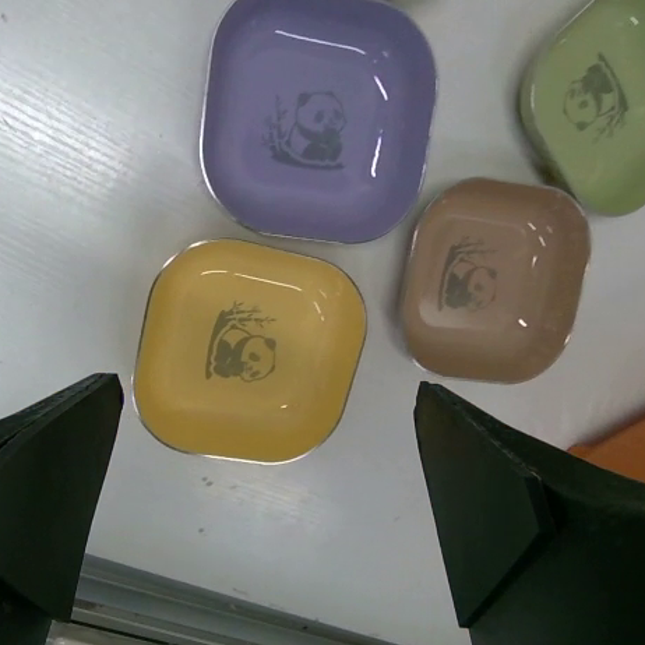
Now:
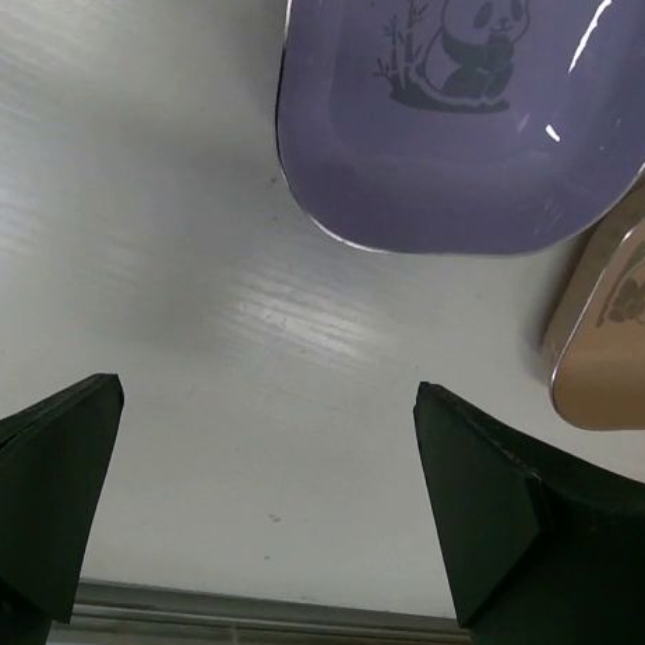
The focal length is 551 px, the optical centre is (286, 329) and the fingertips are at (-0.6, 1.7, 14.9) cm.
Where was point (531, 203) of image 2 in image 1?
[365, 212]
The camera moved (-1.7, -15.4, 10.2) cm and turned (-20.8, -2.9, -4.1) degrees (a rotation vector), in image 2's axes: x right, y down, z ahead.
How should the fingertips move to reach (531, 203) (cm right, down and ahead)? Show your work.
Match in image 1: (365, 212)
Lens distortion: small
Without the rotation = (365, 212) rotated by (20.8, 2.9, 4.1) degrees = (427, -20)
Disparity in y = -20 − 203 = -223 px
Pixels from centre = -20 − 329 = -349 px
Depth = (focal length × move down − pixels from centre × move ahead) / disparity = (551 × (-15.4) − (-349) × 10.2) / (-223) = (-8485.4 − (-3559.8)) / (-223) = -4925.6 / (-223) = 22.1 cm
Right of the camera = (x − centre x) × depth / focal length = (531 − 286) × 22.1 / 551 = 9.8 cm
Down from the camera = (y − centre y) × depth / focal length = (203 − 329) × 22.1 / 551 = -5.1 cm
Offset = (right, down, depth) − fingertips = (9.8, -5.1, 22.1) − (-0.6, 1.7, 14.9) = (10.4, -6.8, 7.2) cm
Would the fingertips close on that exact spot? no
